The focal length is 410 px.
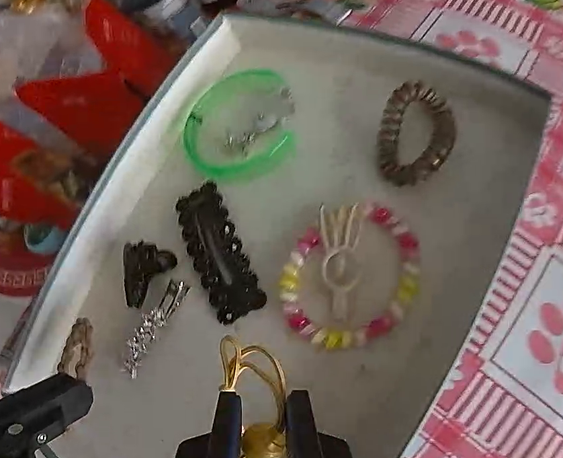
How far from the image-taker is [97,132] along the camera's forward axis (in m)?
0.418

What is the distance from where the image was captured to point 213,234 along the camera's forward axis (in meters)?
0.217

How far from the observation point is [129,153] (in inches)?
9.39

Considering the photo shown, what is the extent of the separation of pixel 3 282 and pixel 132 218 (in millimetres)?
501

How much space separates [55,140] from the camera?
1.624ft

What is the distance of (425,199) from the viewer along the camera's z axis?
0.637 ft

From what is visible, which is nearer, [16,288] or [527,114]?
[527,114]

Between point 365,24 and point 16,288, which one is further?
point 16,288

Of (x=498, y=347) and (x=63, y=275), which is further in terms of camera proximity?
(x=63, y=275)

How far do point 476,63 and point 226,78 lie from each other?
0.486ft

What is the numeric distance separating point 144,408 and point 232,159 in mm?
150

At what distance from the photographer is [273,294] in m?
0.202

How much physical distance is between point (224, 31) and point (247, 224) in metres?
0.141

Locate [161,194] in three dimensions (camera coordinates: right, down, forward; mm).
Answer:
(-74, -23, 249)

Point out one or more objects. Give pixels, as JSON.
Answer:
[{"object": "grey tray", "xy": [485, 273]}, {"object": "sunflower", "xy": [261, 380]}]

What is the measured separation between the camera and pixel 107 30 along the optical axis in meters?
0.411

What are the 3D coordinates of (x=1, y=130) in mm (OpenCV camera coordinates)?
(-338, -137, 417)

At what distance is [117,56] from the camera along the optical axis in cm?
39.7
